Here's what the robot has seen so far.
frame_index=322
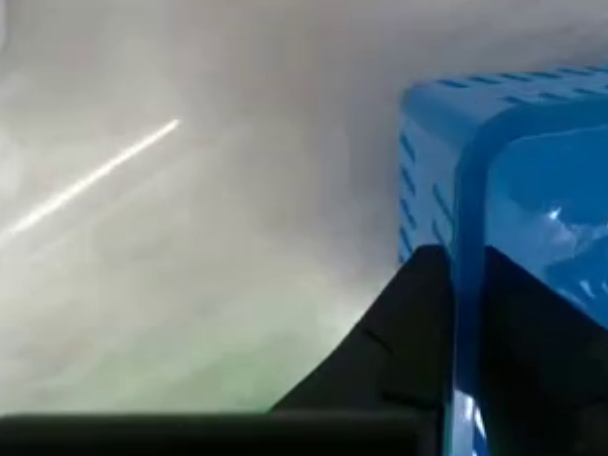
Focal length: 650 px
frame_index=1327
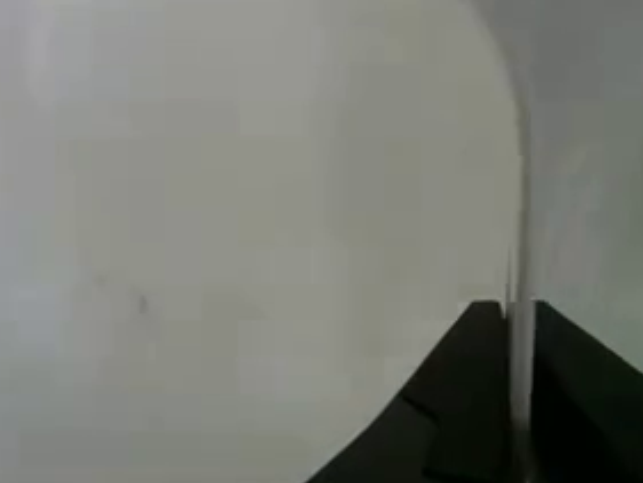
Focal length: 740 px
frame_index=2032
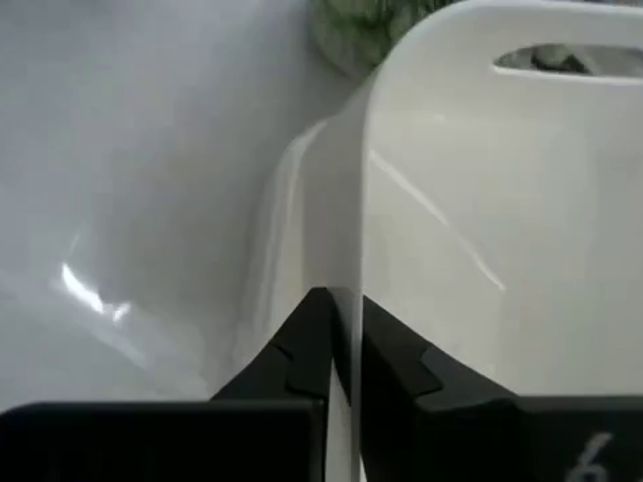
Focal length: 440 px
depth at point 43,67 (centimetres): 25.5
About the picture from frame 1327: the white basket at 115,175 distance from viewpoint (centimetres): 20.9
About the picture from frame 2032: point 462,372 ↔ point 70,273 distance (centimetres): 25.8
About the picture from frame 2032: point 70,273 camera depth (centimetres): 25.8
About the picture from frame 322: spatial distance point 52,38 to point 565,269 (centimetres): 15.1
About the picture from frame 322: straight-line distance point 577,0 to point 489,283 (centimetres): 11.5
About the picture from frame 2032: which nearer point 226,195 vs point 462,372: point 462,372
